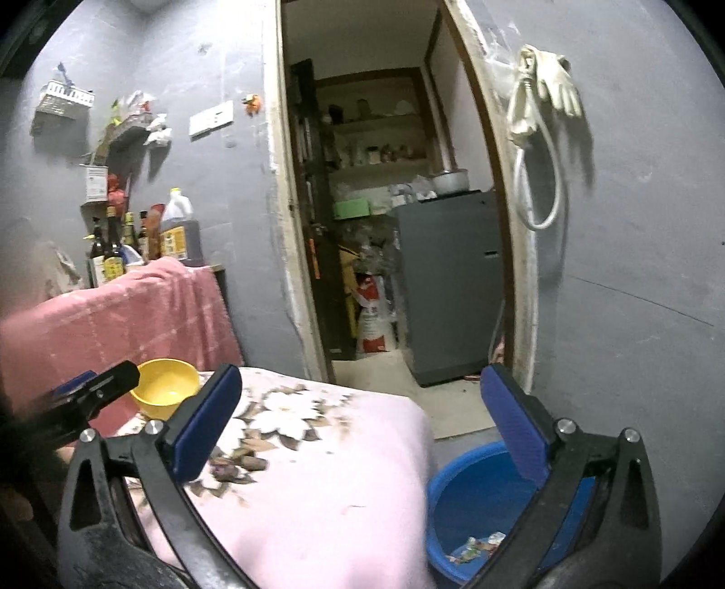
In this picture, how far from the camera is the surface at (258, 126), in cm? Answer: 72.3 cm
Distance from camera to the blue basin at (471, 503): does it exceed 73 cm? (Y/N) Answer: N
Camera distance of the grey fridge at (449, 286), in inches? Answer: 45.0 in
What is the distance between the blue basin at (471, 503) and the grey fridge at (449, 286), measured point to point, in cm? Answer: 90.6 cm
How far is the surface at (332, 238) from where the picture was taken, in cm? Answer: 162.7 cm
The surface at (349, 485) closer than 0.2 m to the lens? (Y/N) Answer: N
